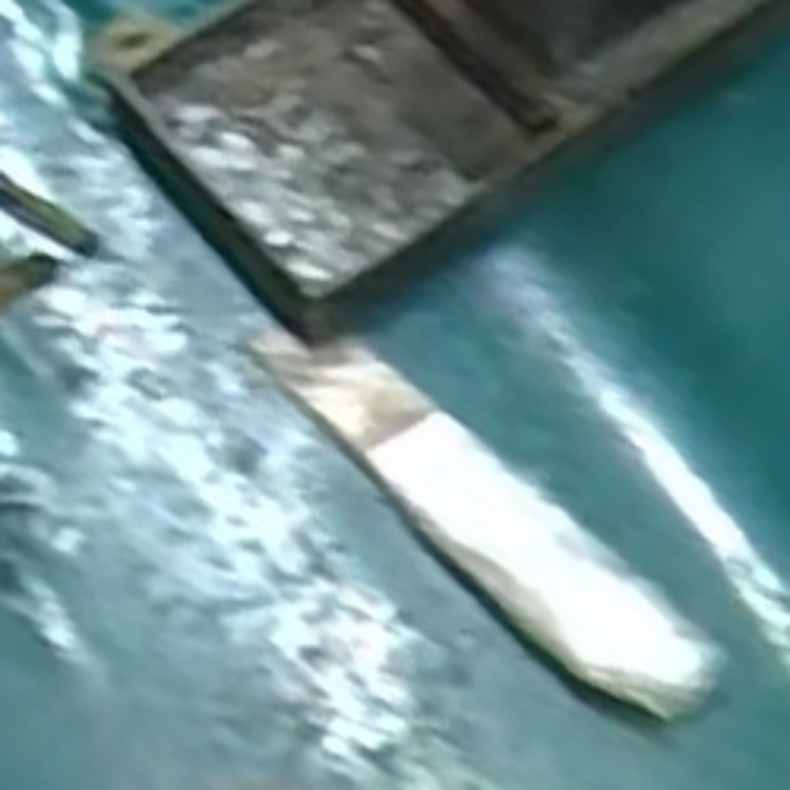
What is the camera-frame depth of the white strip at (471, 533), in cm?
37.3
